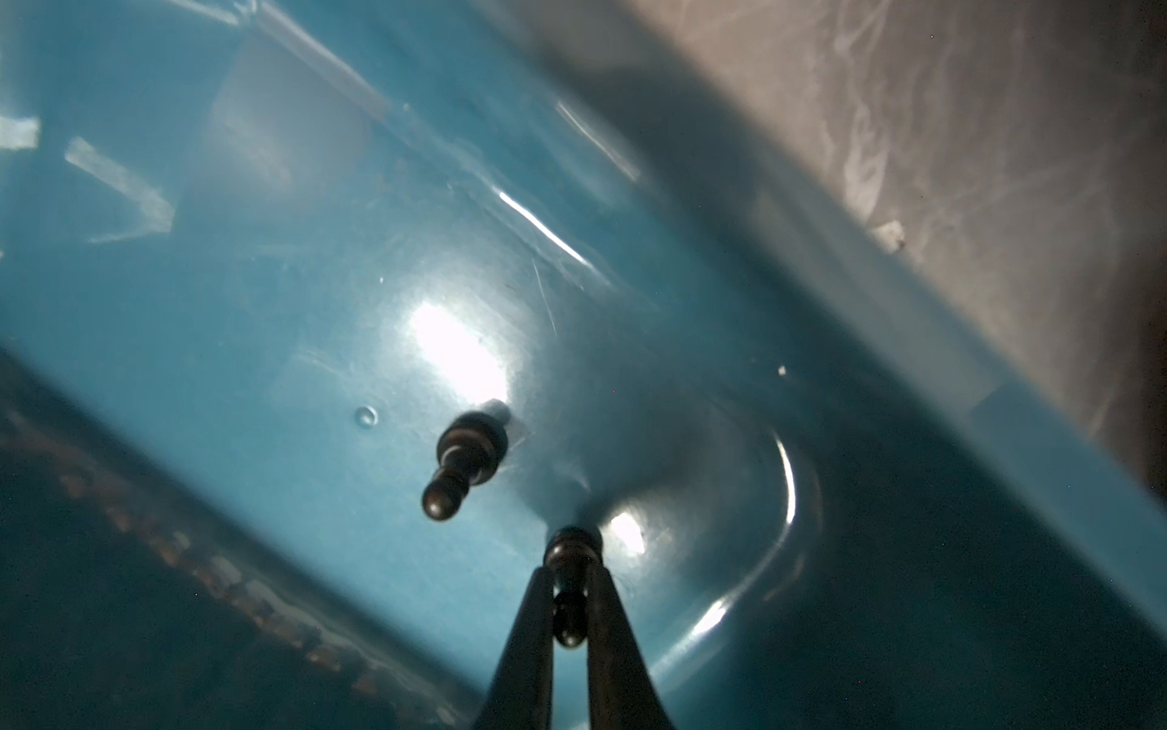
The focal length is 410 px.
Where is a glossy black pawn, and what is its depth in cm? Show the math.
Location: (465, 465)
Edge pixels: (422, 500), (499, 422)
Size in the image = √((499 − 422)² + (500 − 422)²) = 110 px
Physical size ≈ 2.6 cm
Depth = focal length × physical size ÷ size in the image = 410 × 2.6 ÷ 110 = 9.7 cm
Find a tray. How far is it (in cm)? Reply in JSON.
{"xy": [820, 297], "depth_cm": 9.0}
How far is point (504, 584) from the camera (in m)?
0.116
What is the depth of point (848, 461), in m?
0.099
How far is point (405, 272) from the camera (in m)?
0.095
